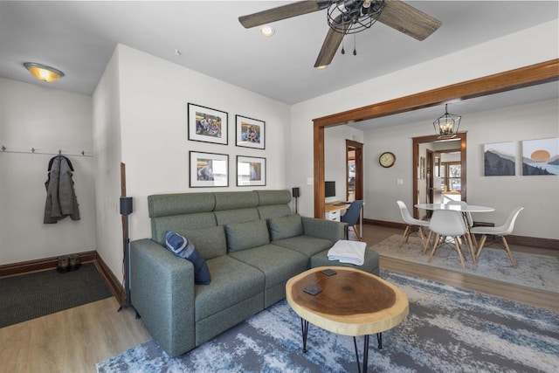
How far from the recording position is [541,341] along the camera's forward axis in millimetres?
1728

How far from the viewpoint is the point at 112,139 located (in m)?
2.55

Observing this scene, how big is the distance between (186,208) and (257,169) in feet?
4.37

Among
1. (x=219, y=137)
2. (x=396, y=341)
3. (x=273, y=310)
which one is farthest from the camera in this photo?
(x=219, y=137)

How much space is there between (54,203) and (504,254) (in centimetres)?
676

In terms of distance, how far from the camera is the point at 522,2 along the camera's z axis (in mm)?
1785

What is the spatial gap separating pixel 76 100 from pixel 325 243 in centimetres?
421

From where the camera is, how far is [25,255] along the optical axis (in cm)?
315

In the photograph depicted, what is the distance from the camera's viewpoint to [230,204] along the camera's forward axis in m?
2.87

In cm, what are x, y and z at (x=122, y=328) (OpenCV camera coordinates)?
(-133, 120, 195)

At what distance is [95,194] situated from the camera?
356cm

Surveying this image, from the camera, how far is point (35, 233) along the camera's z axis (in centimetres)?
321

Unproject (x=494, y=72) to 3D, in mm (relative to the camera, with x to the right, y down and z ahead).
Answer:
(2095, -1105, 2232)

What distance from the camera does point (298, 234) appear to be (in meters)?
3.22

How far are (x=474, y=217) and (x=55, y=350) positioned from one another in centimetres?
658

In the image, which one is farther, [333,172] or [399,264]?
[333,172]

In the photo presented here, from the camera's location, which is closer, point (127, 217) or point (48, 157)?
point (127, 217)

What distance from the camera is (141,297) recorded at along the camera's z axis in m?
1.93

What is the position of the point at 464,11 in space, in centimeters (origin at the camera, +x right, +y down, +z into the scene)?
(152, -144, 189)

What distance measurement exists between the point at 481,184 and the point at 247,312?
209 inches

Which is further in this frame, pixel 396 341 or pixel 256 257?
pixel 256 257

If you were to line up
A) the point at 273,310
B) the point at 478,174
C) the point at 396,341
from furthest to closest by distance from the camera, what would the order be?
the point at 478,174 > the point at 273,310 > the point at 396,341

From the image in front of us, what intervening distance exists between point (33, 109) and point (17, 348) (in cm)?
305
